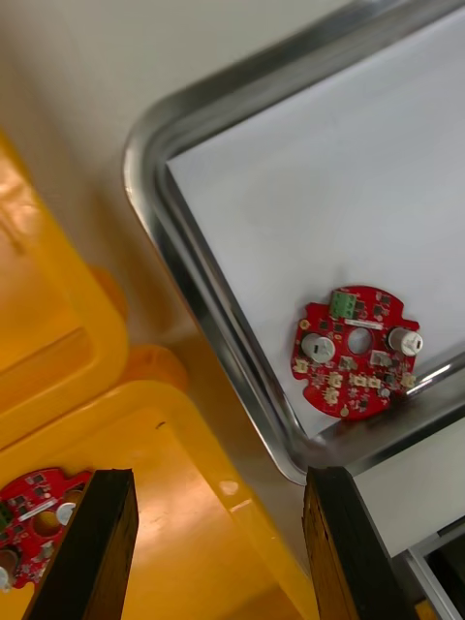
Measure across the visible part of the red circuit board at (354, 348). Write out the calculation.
Physical size: about 9.1 cm
Opposite edges: (348, 418), (360, 286)
Size in pixels = sqrt((360 - 348)^2 + (418 - 286)^2) = 133 px
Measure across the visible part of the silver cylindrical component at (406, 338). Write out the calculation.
Physical size: about 1.5 cm
Opposite edges: (400, 351), (410, 330)
Size in pixels = sqrt((410 - 400)^2 + (351 - 330)^2) = 23 px
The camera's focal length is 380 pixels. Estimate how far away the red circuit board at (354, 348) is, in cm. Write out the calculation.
Distance from the camera = focal length * physical size / size in pixels = 380 * 9.1 / 133 = 26.0 cm
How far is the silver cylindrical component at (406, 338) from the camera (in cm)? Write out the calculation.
Distance from the camera = focal length * physical size / size in pixels = 380 * 1.5 / 23 = 24.8 cm
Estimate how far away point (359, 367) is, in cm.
25.6
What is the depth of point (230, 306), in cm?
24.0
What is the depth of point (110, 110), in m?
0.206
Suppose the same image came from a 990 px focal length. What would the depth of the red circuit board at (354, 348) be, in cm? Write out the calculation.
Distance from the camera = focal length * physical size / size in pixels = 990 * 9.1 / 133 = 67.7 cm
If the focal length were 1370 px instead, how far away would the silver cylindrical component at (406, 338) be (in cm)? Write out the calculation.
Distance from the camera = focal length * physical size / size in pixels = 1370 * 1.5 / 23 = 89.3 cm
